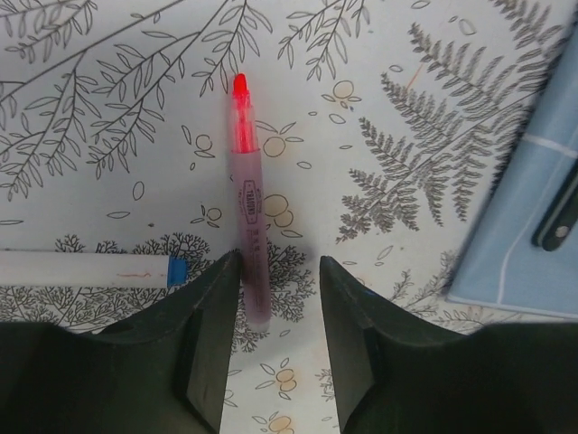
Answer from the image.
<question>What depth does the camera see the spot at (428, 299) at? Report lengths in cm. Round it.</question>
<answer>19 cm</answer>
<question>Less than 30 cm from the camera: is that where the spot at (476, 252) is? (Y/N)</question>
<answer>Y</answer>
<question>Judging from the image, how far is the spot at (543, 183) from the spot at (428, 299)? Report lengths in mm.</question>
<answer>78 mm</answer>
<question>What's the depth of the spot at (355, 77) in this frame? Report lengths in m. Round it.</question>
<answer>0.13 m</answer>
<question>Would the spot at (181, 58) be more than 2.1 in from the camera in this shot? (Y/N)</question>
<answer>Y</answer>
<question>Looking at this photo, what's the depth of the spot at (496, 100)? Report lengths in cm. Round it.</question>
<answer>15 cm</answer>
